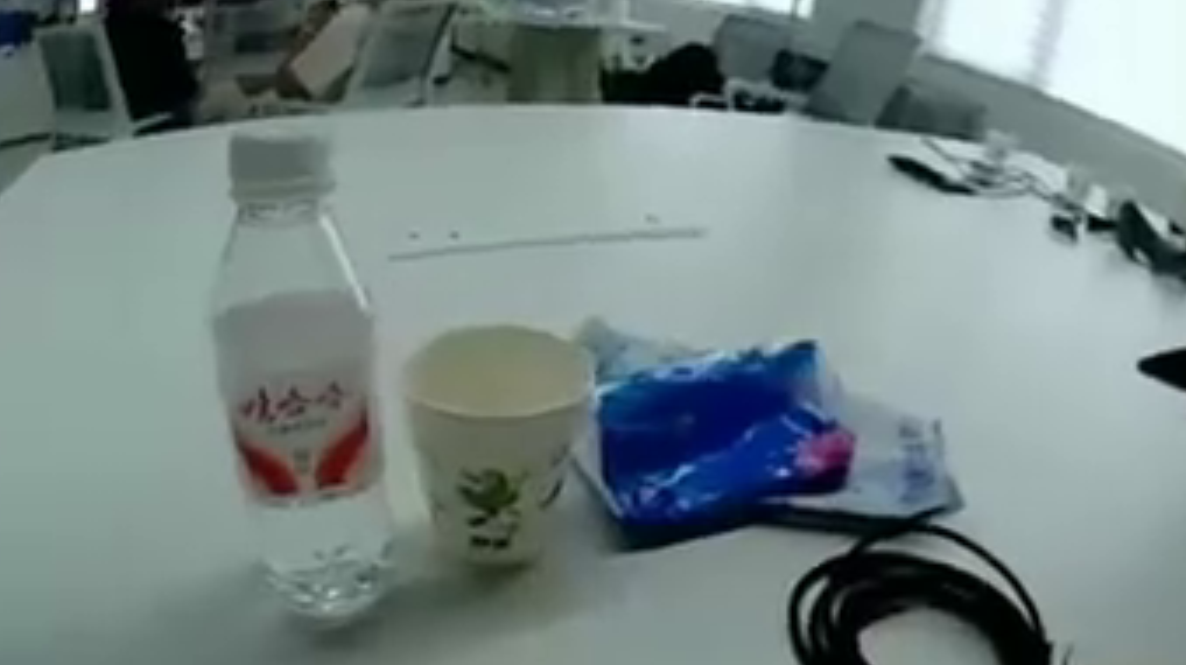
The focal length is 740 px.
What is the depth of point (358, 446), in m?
0.226
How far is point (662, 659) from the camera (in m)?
0.274
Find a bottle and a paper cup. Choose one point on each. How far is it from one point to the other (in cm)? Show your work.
Bottle: at (295, 330), depth ≈ 19.5 cm
Paper cup: at (481, 390), depth ≈ 29.1 cm
Difference across the image ≈ 3.6 cm
Depth difference = 29.1 - 19.5 = 9.6 cm
Straight-line distance = √(difference across the image² + depth difference²) = √(3.6² + 9.6²) = 10.3 cm
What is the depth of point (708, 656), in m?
0.278
